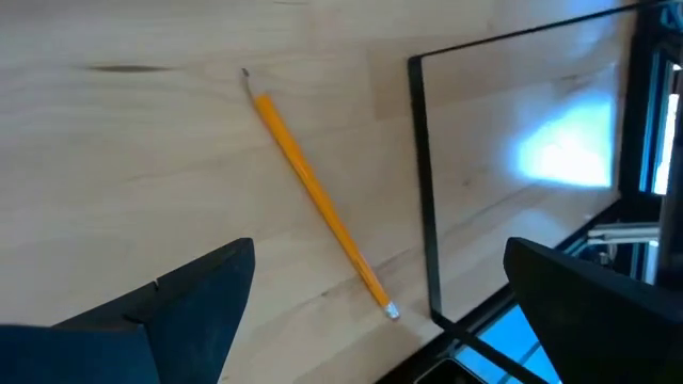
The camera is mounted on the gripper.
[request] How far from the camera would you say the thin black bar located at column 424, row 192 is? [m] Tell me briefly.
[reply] It's 0.253m away.
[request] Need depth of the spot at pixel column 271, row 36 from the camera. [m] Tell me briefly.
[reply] Maybe 0.170m.
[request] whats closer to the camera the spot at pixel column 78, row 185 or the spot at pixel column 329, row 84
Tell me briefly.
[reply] It's the spot at pixel column 78, row 185.
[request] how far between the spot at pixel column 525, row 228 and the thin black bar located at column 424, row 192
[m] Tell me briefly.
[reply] My estimate is 0.164m.
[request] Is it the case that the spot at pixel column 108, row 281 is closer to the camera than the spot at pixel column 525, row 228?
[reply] Yep.
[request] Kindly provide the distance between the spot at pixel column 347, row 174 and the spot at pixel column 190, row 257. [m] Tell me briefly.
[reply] Approximately 0.098m.
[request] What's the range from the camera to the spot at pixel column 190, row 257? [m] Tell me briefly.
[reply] Somewhere near 0.166m.
